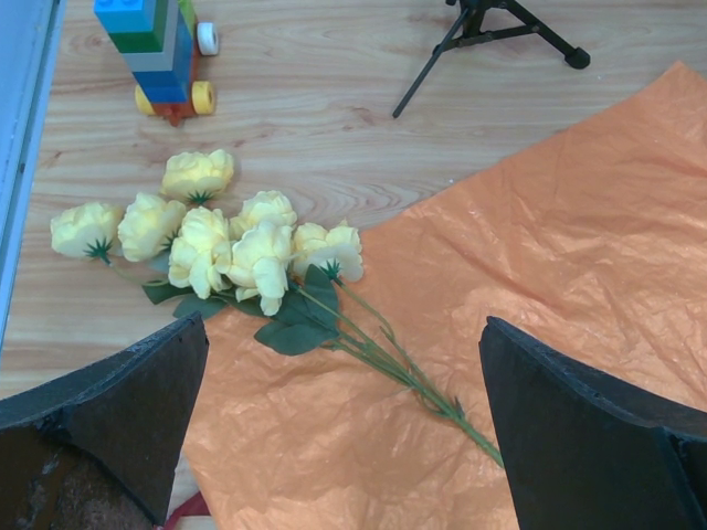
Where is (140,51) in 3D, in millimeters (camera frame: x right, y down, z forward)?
(-153, -154, 341)

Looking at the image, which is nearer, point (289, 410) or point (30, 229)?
point (289, 410)

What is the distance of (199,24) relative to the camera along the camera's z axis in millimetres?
426

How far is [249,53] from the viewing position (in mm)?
449

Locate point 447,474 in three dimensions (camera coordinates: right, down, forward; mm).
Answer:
(67, 148, 336)

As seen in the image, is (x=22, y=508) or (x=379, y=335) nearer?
(x=22, y=508)

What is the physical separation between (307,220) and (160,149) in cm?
14.7

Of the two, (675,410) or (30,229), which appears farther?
(30,229)

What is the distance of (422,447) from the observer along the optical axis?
341 millimetres

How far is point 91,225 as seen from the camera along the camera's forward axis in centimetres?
34.7

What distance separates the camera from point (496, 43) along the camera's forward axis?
0.457 m

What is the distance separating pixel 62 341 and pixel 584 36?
0.537 meters

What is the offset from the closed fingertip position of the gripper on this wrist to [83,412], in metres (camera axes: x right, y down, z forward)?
(-0.041, 0.005, -0.072)

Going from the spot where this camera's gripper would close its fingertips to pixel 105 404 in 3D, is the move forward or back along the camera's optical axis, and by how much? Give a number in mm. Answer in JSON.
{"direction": "back", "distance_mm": 65}

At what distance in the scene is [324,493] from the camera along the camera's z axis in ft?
1.074

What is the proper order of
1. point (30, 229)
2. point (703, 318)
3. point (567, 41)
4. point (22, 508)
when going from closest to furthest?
point (22, 508), point (703, 318), point (30, 229), point (567, 41)

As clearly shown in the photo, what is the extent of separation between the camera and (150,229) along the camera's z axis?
345 mm

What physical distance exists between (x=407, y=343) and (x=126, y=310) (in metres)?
0.220

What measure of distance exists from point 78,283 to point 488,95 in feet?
1.273

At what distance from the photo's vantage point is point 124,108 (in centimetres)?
42.8

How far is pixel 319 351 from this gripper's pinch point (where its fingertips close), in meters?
0.218

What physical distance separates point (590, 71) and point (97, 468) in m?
0.504

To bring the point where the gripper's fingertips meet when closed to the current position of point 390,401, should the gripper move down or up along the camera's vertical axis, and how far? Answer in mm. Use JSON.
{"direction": "down", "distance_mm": 82}

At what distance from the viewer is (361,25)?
46.1 centimetres

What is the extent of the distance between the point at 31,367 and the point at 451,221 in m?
0.347

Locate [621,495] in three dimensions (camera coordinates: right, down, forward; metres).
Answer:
(0.042, 0.036, 0.075)

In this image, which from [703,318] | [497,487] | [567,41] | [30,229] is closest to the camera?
[497,487]
